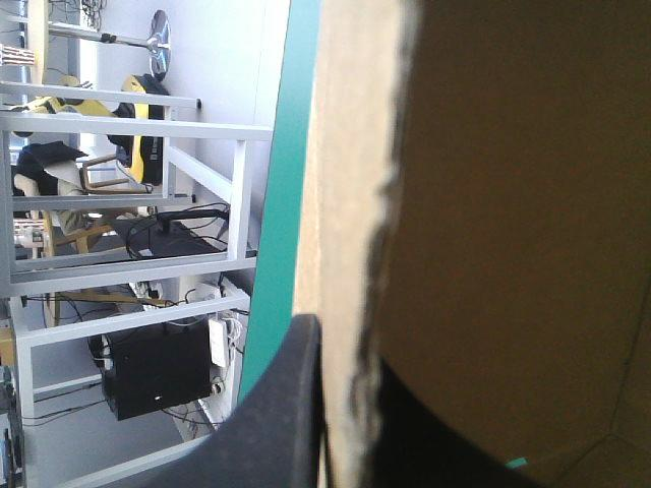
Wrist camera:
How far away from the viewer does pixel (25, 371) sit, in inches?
79.0 inches.

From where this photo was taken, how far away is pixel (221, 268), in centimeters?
251.8 centimeters.

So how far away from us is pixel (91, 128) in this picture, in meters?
2.053 meters.

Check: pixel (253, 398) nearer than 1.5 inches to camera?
Nope.

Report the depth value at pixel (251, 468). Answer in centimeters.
6.2 centimeters.

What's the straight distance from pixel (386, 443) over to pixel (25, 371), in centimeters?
233.8 centimeters.

